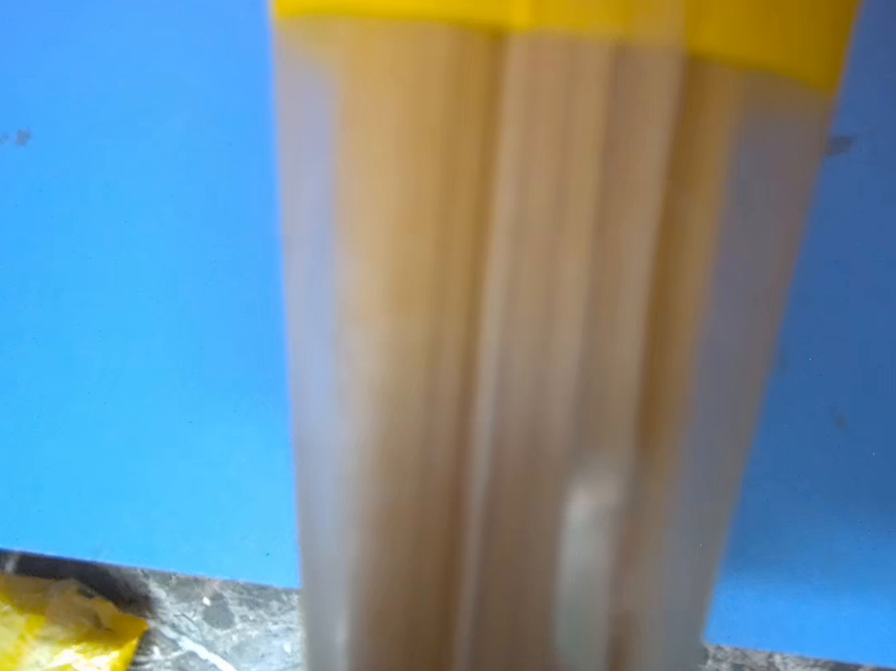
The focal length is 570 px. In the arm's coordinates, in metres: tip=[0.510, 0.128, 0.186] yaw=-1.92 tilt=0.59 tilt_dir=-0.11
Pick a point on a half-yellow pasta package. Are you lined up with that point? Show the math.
Half-yellow pasta package: at (45, 646)
Going straight down, the gripper lands at: (486, 567)
Offset right in the picture ≈ -0.221 m
Offset up in the picture ≈ -0.085 m
Picture right, in the arm's axes = (cos(yaw), sin(yaw)) = (cos(-1.92), sin(-1.92)) = (-0.342, -0.940)
Picture up, in the arm's axes = (-sin(yaw), cos(yaw)) = (0.940, -0.342)
Move = offset right × picture right + offset up × picture up = -0.221 × (-0.342, -0.940) + (-0.085) × (0.940, -0.342) = (-0.004, 0.237) m
Goal = tip + move = (0.510, 0.128) + (-0.004, 0.237) = (0.506, 0.365) m
Distance to move = √((-0.004)² + 0.237²) = 0.237 m
Lined up (within 0.02 m)? 0.237 ≥ 0.02, so no
